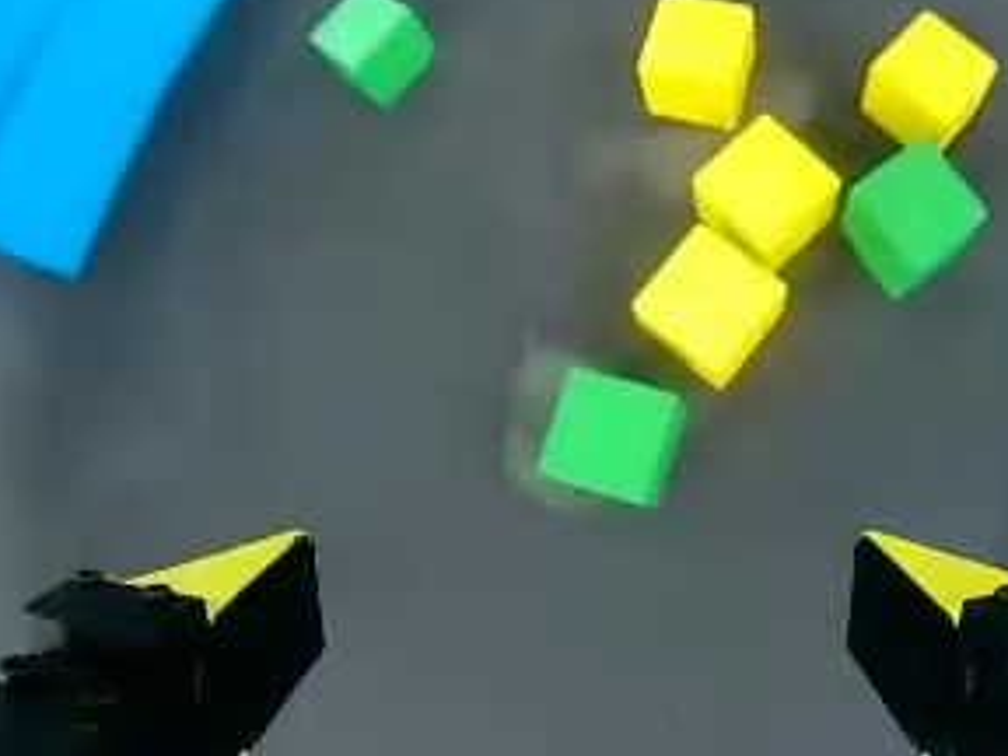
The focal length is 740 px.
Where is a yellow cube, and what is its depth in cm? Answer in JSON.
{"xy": [708, 302], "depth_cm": 19.1}
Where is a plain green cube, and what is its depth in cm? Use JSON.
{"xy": [372, 40], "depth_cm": 23.8}
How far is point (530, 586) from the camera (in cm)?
20.6
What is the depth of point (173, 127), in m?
0.28
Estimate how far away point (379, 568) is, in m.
0.21
